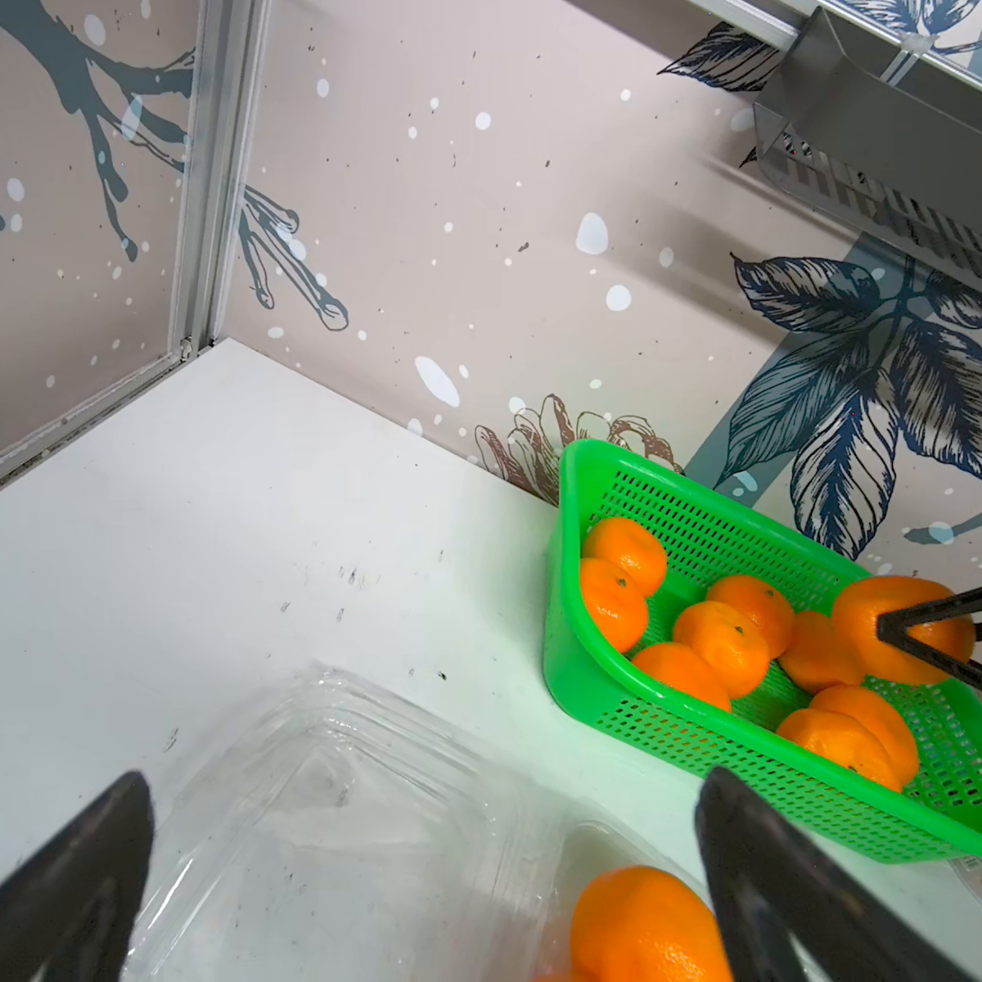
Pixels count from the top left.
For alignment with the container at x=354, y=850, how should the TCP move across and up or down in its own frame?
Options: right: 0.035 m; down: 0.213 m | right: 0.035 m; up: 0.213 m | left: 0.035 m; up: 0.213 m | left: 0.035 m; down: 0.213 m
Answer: left: 0.035 m; down: 0.213 m
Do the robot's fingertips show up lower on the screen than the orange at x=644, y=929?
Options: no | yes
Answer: no
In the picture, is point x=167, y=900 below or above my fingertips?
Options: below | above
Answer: below
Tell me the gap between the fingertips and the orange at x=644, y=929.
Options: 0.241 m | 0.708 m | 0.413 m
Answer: 0.241 m
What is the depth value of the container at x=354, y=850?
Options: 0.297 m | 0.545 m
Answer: 0.297 m
